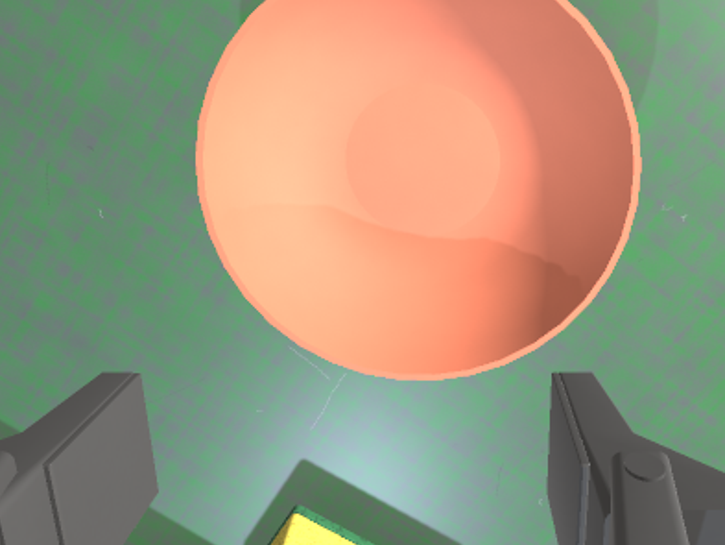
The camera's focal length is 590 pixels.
Which is further into the scene, the spot at pixel column 220, row 340 or the spot at pixel column 646, row 115?
spot at pixel column 220, row 340
What depth would a depth sensor at the camera report for the spot at pixel column 266, row 403? In millimeters, please. No need to be exact. Leave out the unit.
357
Distance of the bowl located at column 417, row 161 from the lens? In millimeters, please. No need to be exact. Leave out the unit.
291
Distance from camera: which is greater, the spot at pixel column 561, row 15 or the spot at pixel column 408, row 335?
spot at pixel column 408, row 335
How far does the camera sit from the spot at pixel column 508, row 261? In millimeters, please. No need to be exact. Leave out the unit.
291
What's the depth of the spot at pixel column 504, row 119 in this frame? In millimeters, please. No need to be exact. Leave out the unit.
277
